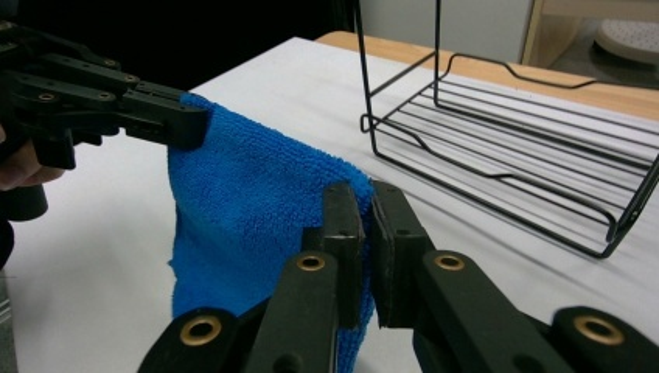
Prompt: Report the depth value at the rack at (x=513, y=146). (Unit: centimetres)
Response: Around 31 cm

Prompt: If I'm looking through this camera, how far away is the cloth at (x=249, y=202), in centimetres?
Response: Around 16 cm

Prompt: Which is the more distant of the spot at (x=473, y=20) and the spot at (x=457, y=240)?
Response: The spot at (x=473, y=20)

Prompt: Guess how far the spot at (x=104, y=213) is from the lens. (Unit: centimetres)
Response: Around 35 cm

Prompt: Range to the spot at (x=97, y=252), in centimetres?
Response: Around 31 cm

